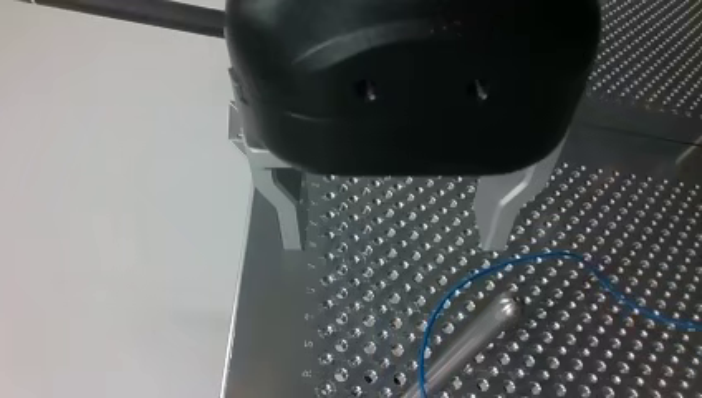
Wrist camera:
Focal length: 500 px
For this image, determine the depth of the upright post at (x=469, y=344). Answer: about 231 millimeters
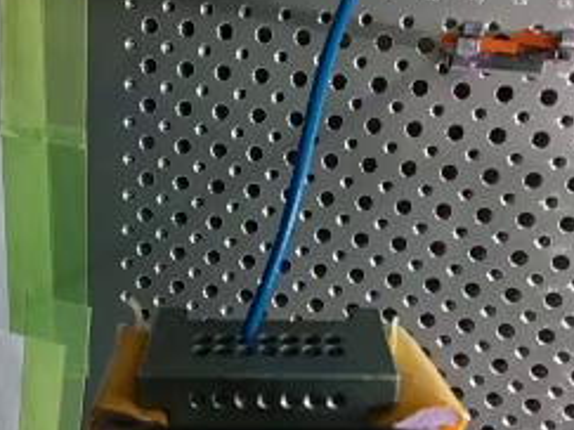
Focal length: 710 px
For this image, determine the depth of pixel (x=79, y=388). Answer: about 425 millimeters
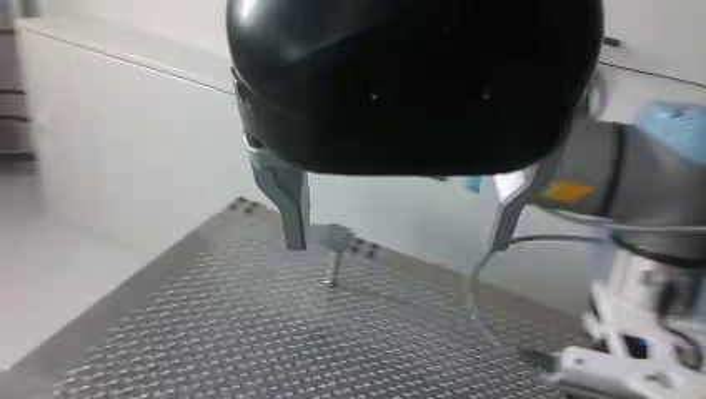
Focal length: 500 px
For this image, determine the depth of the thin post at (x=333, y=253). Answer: about 763 millimeters
